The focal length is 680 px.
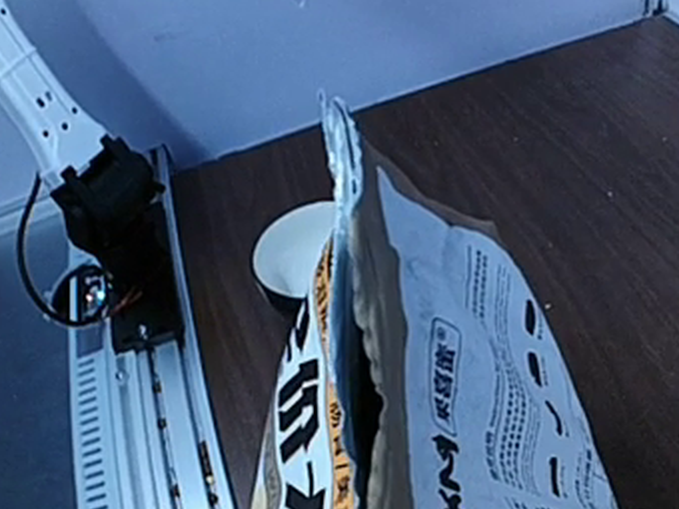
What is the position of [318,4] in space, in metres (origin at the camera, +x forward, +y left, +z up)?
(0.759, 0.027, 0.291)

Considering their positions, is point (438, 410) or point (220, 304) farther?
point (220, 304)

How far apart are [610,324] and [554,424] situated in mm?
271

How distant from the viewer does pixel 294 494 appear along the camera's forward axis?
0.265m

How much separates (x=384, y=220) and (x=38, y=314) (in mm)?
534

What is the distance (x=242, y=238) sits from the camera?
26.96 inches

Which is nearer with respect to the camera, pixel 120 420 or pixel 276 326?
pixel 120 420

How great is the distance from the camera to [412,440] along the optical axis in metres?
0.200

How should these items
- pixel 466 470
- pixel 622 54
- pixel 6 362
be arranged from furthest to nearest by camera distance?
1. pixel 622 54
2. pixel 6 362
3. pixel 466 470

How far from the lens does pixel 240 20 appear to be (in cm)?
74.5

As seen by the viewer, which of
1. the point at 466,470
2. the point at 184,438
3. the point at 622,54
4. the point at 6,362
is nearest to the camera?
the point at 466,470

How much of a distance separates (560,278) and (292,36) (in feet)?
1.409

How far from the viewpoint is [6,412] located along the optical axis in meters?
0.576

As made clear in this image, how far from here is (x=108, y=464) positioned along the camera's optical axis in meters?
0.521

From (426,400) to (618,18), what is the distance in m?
0.859

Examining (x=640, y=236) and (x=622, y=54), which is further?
(x=622, y=54)

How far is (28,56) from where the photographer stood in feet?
1.707

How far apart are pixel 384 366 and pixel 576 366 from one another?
13.70 inches

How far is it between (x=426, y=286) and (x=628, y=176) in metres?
0.468

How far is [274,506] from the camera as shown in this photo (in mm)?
278

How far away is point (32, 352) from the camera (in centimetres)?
62.5

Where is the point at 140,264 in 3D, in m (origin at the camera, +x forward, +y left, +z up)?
(0.638, 0.192, -0.011)

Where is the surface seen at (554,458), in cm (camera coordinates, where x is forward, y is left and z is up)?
(27.1, -9.0, -8.8)
